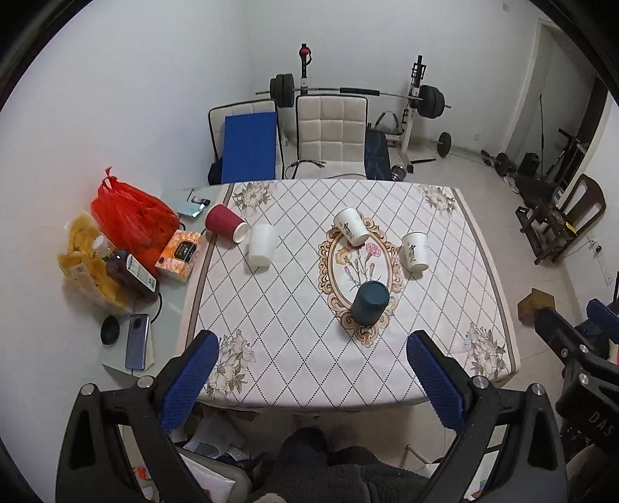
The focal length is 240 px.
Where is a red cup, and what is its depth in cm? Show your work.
Position in the image: (225, 223)
Edge pixels: (219, 236), (235, 213)
Apparent span = √((235 − 219)² + (236 − 213)²) = 28 px
Physical span ≈ 7.8 cm
Depth = focal length × physical span ÷ apparent span = 240 × 7.8 ÷ 28 = 66.9 cm
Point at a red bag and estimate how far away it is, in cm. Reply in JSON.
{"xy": [130, 221], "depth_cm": 51.1}
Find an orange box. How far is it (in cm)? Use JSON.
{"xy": [181, 250], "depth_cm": 58.8}
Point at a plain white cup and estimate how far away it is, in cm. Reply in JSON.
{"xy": [262, 245], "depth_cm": 58.1}
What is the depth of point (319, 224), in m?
0.69
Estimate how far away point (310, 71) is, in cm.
167.0
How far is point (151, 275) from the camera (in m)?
0.57
